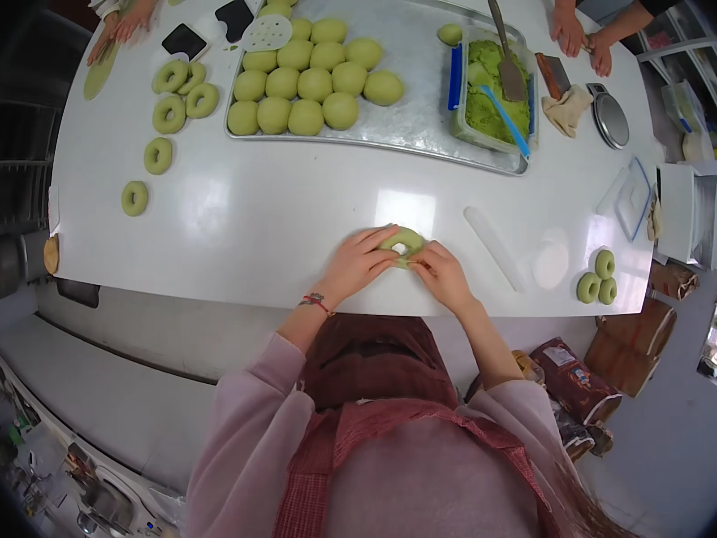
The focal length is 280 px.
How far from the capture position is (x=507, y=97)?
1.184ft

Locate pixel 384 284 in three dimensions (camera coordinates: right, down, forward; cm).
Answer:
(4.8, 2.8, 50.6)

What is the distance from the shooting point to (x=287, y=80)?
0.399 metres

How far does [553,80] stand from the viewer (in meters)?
0.410

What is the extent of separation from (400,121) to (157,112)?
49.5cm

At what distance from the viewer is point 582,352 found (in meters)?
1.486

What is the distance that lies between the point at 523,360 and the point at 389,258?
136.6cm

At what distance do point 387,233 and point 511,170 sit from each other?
0.286 m

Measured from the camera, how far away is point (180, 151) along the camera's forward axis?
17.25 inches

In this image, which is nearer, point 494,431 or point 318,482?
point 318,482

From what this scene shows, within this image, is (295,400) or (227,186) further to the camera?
(227,186)

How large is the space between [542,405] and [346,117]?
543mm

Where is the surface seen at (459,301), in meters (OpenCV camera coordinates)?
(0.160, 0.051, 0.415)

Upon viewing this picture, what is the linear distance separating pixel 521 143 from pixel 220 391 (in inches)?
23.19

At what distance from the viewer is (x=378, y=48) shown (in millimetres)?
383

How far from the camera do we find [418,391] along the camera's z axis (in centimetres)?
38.9

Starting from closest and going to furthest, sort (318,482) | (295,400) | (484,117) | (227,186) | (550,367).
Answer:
(318,482) < (295,400) < (484,117) < (227,186) < (550,367)

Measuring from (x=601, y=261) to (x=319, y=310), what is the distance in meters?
0.699

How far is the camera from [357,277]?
0.440 m

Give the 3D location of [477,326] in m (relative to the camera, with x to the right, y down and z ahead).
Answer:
(0.184, 0.090, 0.395)

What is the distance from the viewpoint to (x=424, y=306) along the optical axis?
523mm

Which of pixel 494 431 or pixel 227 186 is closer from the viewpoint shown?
pixel 494 431

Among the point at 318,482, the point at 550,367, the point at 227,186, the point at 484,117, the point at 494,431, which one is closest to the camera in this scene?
the point at 318,482
